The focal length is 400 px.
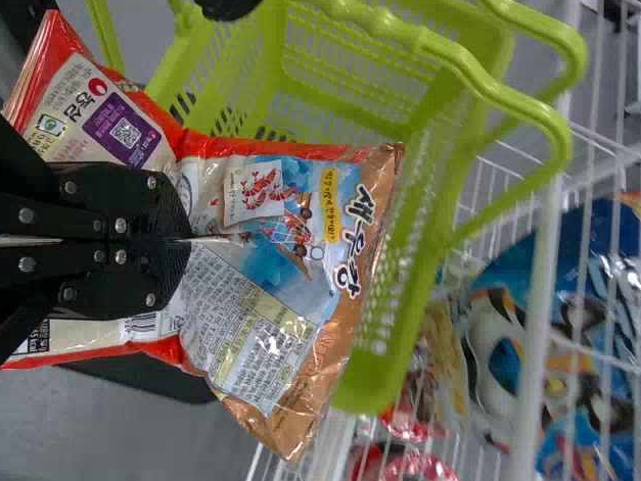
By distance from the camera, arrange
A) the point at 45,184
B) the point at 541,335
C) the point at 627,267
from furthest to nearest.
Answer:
1. the point at 627,267
2. the point at 541,335
3. the point at 45,184

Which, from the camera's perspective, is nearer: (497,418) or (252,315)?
(252,315)

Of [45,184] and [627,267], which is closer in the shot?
[45,184]

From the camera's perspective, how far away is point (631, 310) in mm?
328

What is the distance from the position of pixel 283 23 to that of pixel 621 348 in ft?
1.42

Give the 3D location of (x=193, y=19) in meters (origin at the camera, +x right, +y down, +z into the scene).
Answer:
(-0.090, -0.157, 0.283)

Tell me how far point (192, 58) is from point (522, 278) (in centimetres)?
36.6

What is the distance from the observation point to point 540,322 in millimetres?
246

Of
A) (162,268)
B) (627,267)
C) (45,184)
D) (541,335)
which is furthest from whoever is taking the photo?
(627,267)

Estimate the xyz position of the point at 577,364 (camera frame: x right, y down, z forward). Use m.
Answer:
(0.216, 0.105, 0.335)

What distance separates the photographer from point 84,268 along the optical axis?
11.5 cm

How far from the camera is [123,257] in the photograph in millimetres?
128

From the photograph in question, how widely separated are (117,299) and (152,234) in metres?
0.03

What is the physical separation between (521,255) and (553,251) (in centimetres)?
19.2

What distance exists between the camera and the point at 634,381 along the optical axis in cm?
31.8

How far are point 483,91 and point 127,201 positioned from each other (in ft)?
0.51

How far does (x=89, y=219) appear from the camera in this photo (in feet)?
0.38

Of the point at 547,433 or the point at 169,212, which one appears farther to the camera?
the point at 547,433

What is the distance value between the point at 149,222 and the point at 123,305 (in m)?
0.03

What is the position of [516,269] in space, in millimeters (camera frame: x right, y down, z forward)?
(209, 31, 425)

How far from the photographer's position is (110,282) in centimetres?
12.5

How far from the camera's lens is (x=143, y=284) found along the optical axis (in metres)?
0.14

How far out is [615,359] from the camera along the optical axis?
1.054 ft
